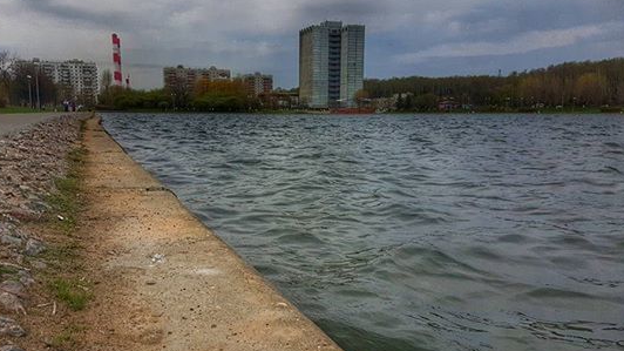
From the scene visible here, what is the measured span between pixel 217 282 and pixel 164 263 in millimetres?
726

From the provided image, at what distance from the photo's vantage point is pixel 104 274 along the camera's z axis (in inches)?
165

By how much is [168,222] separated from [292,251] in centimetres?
153

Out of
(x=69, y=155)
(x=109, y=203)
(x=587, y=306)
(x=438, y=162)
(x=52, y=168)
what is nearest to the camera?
(x=587, y=306)

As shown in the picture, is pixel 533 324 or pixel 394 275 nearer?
pixel 533 324

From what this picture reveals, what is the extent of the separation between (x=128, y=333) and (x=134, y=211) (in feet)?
12.7

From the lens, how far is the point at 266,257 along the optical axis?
6.42m

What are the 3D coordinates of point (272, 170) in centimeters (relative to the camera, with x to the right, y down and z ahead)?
(-117, -14, 1649)

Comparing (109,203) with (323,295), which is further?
(109,203)

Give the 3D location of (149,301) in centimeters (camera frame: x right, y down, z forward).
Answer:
(-107, 83, 365)

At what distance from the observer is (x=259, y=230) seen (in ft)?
26.1

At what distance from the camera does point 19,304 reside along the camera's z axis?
3.11 metres

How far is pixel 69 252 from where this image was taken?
458cm

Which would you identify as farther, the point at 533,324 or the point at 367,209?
the point at 367,209

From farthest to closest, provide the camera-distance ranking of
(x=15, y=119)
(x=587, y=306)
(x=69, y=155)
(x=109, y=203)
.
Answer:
(x=15, y=119) → (x=69, y=155) → (x=109, y=203) → (x=587, y=306)

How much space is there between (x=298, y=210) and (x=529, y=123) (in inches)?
2532

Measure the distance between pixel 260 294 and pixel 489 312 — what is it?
6.95 ft

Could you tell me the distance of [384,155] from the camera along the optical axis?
2334 cm

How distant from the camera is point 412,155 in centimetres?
2338

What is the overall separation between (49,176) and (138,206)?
225 centimetres

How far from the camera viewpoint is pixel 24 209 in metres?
5.37

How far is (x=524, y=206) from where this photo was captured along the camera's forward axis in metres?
10.2

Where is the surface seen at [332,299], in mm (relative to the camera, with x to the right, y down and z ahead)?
(181, 1101, 4917)
